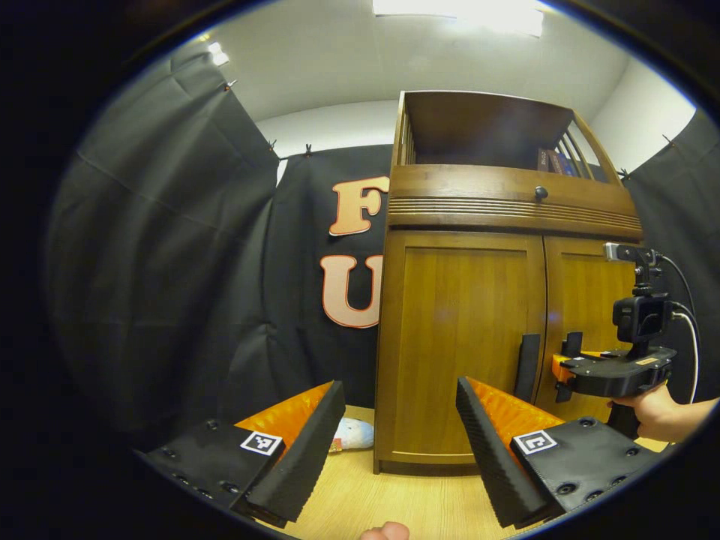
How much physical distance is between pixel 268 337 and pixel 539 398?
3.219ft

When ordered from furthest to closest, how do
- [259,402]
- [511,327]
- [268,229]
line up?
[268,229]
[259,402]
[511,327]

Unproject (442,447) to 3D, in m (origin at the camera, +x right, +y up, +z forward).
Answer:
(0.136, -0.375, 0.308)

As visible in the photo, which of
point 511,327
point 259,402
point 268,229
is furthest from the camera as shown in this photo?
point 268,229

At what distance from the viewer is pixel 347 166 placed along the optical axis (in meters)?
1.102

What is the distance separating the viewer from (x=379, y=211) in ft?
3.145

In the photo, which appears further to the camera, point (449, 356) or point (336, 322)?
point (336, 322)

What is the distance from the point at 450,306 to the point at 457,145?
76.8 cm

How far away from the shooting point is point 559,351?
0.279m

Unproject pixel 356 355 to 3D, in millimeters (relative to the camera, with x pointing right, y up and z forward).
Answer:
(-22, -396, 924)

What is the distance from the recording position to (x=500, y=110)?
513 mm

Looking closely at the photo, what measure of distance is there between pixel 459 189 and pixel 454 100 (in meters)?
0.484

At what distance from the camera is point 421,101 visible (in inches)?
22.87

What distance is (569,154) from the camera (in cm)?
47.7

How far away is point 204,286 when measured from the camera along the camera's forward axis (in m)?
0.708

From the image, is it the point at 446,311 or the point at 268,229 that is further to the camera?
the point at 268,229

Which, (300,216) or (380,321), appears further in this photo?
(300,216)

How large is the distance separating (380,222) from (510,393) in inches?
32.01

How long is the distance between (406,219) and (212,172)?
29.97 inches

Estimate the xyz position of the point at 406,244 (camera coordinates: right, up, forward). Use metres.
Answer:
(0.077, 0.048, 0.397)

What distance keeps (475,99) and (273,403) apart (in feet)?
4.934

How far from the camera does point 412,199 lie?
1.350ft

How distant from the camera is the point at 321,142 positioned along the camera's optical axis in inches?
50.37
